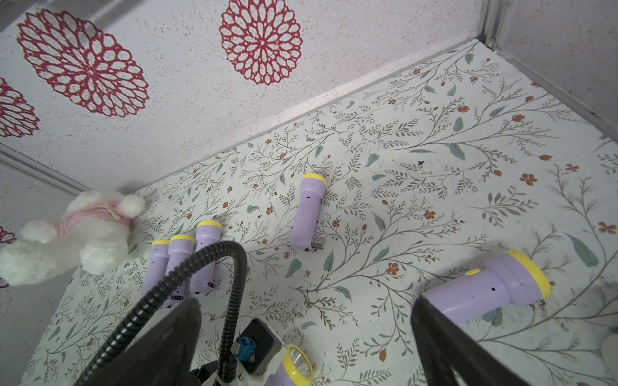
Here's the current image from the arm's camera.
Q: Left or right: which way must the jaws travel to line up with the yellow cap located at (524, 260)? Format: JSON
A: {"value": "right"}
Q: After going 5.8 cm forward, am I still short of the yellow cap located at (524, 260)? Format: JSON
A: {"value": true}
